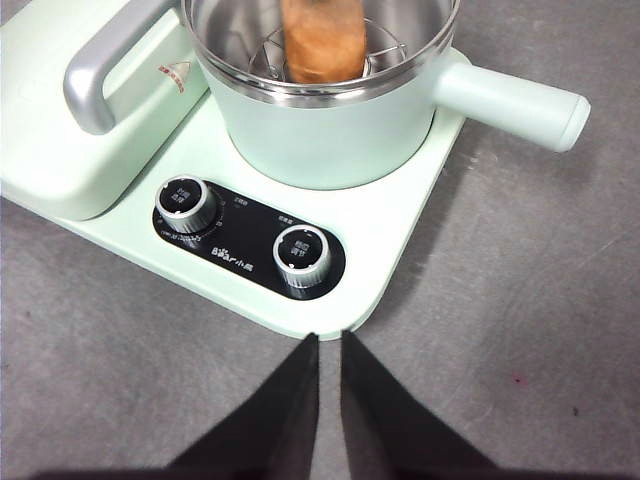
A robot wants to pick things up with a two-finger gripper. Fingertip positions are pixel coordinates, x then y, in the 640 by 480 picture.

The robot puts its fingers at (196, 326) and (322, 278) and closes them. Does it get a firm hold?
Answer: No

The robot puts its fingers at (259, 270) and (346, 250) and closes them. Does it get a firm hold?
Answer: Yes

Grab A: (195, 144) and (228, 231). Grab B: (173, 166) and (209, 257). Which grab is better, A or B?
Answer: B

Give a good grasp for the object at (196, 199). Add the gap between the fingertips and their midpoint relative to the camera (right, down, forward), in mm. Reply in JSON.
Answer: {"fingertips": [[156, 237], [219, 183]], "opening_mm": 54, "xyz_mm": [-91, -19, 296]}

